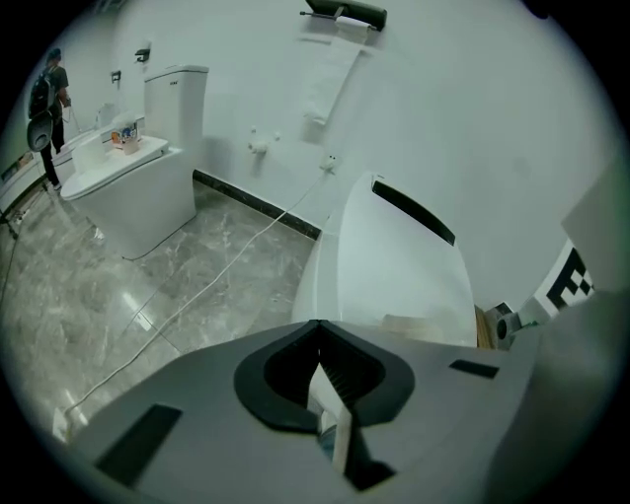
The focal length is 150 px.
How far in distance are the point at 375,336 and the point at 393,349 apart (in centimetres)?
1.8

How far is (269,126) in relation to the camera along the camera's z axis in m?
0.543

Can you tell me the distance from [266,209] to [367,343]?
35.46 inches

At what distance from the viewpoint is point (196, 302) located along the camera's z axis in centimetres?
46.3

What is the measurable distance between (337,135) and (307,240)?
0.557m

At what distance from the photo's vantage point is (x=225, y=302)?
50.9 cm

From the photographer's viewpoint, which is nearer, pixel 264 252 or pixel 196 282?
pixel 196 282

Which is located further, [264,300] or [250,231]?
[250,231]

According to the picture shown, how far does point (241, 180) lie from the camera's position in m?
0.782

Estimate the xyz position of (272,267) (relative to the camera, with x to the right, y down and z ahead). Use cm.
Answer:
(-20.0, 7.4, 67.9)

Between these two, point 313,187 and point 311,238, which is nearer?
point 313,187

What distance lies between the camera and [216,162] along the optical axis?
742 mm

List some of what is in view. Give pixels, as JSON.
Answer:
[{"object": "lid", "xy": [394, 260]}]

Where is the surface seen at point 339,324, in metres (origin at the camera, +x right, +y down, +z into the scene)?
(0.017, 0.053, 0.100)

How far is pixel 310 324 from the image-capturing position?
100 mm

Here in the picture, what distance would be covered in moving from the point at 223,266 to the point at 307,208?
0.497 m

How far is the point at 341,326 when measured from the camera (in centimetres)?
9.7

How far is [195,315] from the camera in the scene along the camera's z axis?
0.434 m
